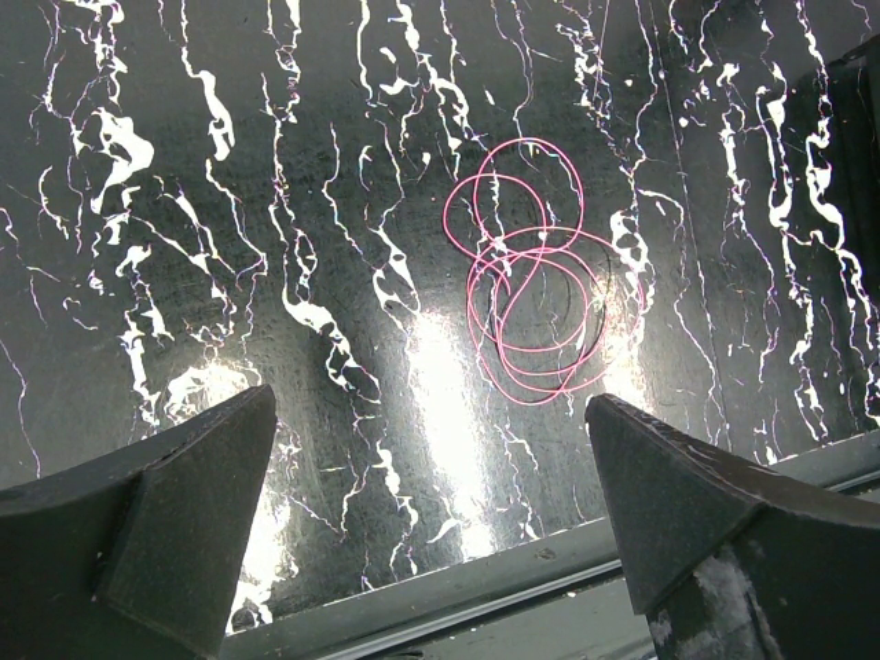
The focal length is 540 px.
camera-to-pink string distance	349 mm
